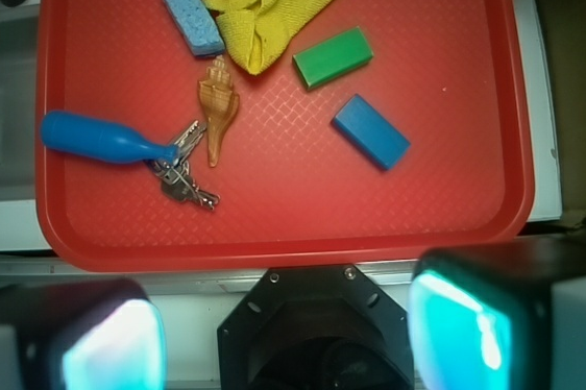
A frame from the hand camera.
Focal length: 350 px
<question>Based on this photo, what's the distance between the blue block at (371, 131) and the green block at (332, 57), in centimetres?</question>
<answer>6.7 cm.</answer>
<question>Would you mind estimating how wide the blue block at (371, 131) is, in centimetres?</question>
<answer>3.3 cm.</answer>
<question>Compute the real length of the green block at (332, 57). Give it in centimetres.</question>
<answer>6.1 cm.</answer>
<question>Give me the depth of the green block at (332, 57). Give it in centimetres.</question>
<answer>27.4 cm.</answer>
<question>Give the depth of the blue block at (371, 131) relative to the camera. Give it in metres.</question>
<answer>0.279 m.</answer>
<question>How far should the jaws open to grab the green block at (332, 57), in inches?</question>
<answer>1.2 in.</answer>
